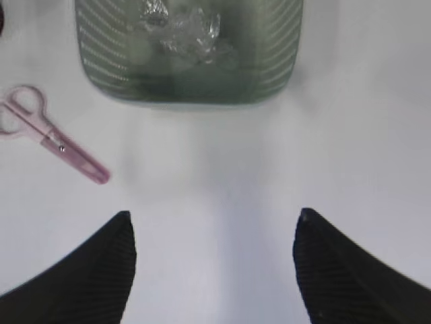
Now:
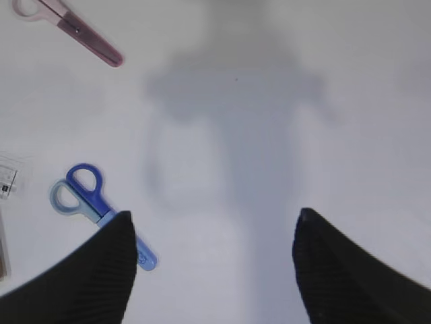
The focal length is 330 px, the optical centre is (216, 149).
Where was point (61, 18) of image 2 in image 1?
[45, 136]
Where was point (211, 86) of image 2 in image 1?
[199, 202]
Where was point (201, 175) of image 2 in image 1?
[191, 294]
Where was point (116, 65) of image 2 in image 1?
[101, 182]
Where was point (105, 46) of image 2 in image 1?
[91, 164]
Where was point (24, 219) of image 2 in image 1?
out of view
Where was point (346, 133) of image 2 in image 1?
hidden
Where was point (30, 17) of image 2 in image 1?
[12, 135]
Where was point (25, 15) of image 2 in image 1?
[6, 132]
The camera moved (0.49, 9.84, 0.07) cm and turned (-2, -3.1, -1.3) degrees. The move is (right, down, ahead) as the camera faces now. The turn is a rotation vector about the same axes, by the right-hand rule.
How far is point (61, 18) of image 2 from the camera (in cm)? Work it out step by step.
Same point in image 1: (45, 136)
Lens distortion: small
Corrected for the turn = (45, 136) rotated by (2, 3.1, 1.3) degrees = (67, 121)
Parallax in y = 121 - 18 = 103 px
Pixels from centre = 121 - 149 = -28 px
Depth = (focal length * move down - pixels from centre * move ahead) / parallax = (330 * 9.84 - (-28) * 0.07) / 103 = (3247.2 - (-1.96)) / 103 = 3249.16 / 103 = 31.5 cm
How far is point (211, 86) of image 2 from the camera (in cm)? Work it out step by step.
Same point in image 1: (199, 202)
Lens distortion: small
Corrected for the turn = (199, 202) rotated by (2, 3.1, 1.3) degrees = (216, 190)
Parallax in y = 190 - 86 = 104 px
Pixels from centre = 190 - 149 = 41 px
Depth = (focal length * move down - pixels from centre * move ahead) / parallax = (330 * 9.84 - 41 * 0.07) / 104 = (3247.2 - 2.87) / 104 = 3244.33 / 104 = 31.2 cm
